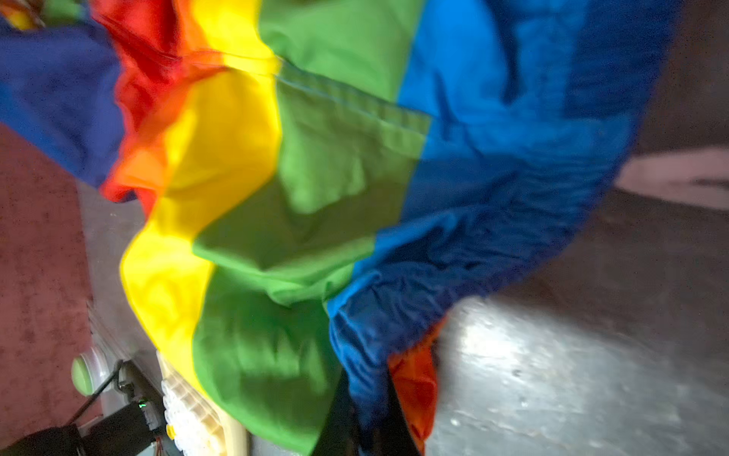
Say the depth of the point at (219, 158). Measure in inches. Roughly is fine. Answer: 5 in
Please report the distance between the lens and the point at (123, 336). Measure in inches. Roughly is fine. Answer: 17 in
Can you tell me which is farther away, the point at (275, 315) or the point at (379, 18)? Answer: the point at (275, 315)
